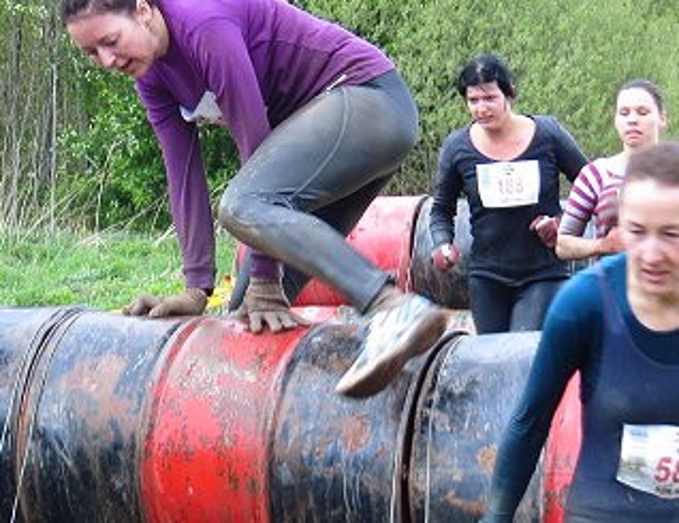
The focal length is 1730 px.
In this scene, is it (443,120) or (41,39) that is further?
(41,39)

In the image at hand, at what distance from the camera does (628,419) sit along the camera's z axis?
376 cm

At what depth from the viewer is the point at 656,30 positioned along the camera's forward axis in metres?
18.1

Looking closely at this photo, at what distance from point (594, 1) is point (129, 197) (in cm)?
574

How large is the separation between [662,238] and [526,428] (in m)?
0.55

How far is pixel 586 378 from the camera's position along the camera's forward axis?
3869mm

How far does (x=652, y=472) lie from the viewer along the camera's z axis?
3.72 meters

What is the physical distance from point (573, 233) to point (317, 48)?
1.91m

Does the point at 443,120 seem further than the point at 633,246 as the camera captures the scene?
Yes

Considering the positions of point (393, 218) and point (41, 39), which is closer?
point (393, 218)

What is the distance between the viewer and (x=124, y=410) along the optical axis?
5.11m

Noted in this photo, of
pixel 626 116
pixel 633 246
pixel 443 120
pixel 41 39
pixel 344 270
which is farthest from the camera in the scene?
pixel 41 39

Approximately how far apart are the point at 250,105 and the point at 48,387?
1.06 meters

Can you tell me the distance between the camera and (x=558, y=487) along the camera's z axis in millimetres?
4587

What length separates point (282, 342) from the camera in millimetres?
5134

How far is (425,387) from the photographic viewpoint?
16.0ft

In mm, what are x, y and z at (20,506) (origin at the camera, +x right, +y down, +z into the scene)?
(-969, 745, 5199)

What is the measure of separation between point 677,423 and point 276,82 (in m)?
1.99

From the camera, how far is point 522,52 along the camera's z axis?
16.8 metres

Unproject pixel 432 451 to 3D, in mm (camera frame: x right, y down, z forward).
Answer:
(257, 527, 4783)

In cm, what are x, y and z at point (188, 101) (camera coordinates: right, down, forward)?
(-46, -49, 526)

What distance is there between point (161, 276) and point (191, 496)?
8933mm

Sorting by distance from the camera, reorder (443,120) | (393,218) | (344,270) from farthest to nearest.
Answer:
(443,120) > (393,218) > (344,270)
